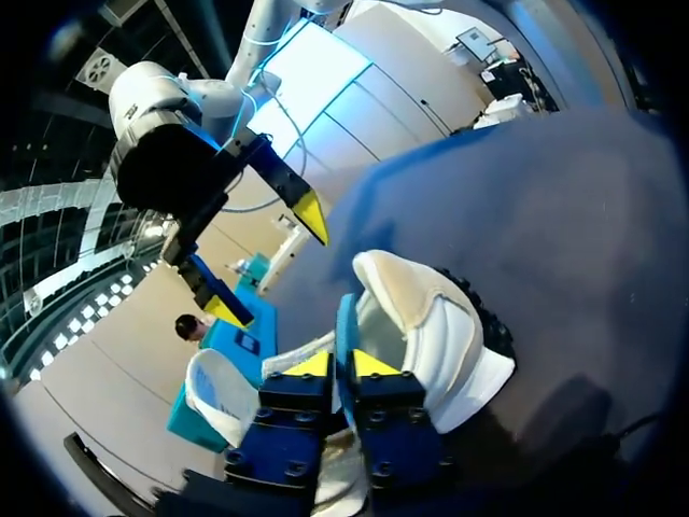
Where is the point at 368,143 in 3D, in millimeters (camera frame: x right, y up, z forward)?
(250, 1142, 1944)

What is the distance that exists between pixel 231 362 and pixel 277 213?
1.940m

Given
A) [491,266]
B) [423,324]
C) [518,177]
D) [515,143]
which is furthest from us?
[515,143]

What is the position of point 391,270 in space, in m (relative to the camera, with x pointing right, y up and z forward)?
(0.023, -0.003, 0.105)

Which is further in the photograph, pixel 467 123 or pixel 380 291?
pixel 467 123

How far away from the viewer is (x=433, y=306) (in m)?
0.097

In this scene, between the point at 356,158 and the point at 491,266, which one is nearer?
the point at 491,266

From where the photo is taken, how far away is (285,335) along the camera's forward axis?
18.72 inches

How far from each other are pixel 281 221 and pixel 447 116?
81.39 inches

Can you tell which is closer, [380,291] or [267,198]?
[380,291]

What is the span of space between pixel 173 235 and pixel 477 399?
259 millimetres

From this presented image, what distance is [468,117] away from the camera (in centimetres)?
190.8

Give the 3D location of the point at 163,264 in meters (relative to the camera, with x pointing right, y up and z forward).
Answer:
(-2.225, -0.006, 2.186)

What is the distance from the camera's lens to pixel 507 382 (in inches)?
4.29

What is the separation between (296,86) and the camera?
133.8 centimetres

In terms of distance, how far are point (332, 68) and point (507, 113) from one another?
5.190ft

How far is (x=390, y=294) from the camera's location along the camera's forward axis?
98 mm

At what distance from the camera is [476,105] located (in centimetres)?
184.3

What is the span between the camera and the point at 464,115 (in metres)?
1.896

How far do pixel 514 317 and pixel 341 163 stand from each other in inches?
82.04

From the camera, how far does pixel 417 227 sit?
0.332 m

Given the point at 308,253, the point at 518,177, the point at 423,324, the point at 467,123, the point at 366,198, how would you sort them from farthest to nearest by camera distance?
the point at 467,123 > the point at 308,253 > the point at 366,198 > the point at 518,177 > the point at 423,324

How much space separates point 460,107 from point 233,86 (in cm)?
265.6
